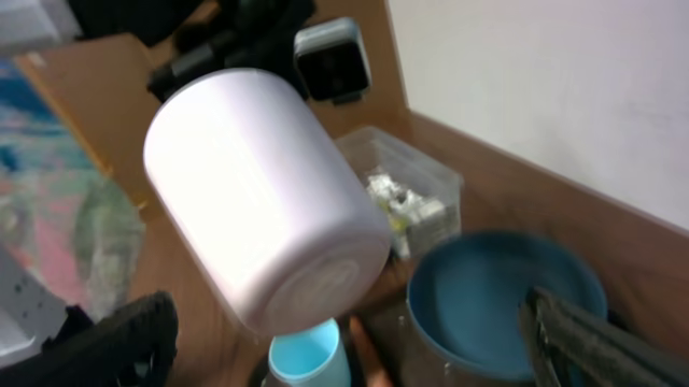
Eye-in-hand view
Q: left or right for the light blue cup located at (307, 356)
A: Left, as far as I can tell.
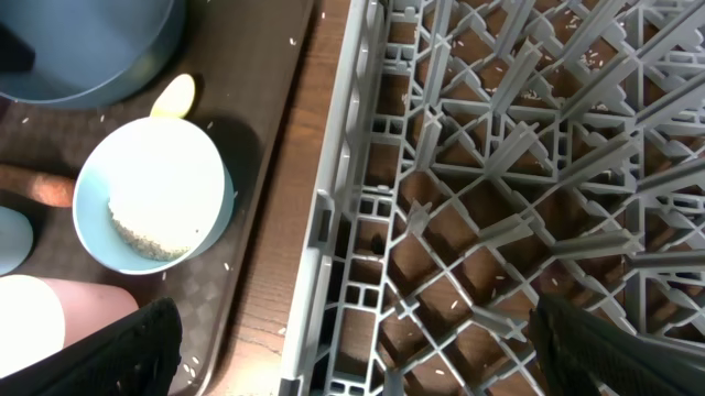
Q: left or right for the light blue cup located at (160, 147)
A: Left, as far as I can tell.
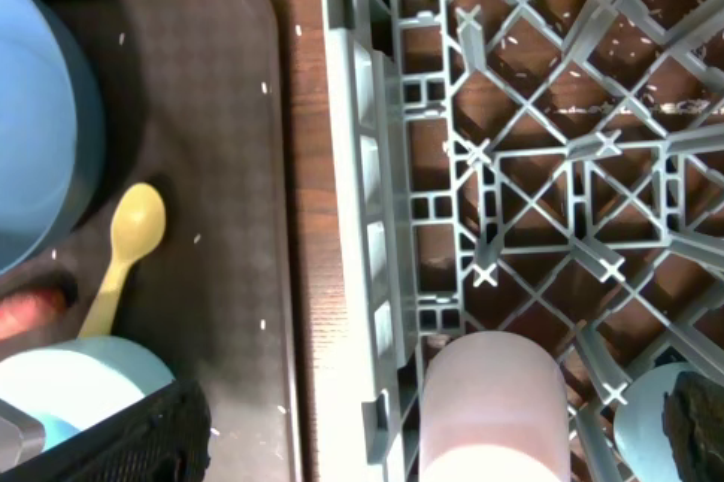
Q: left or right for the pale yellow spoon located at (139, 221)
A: Left, as far as I can tell.
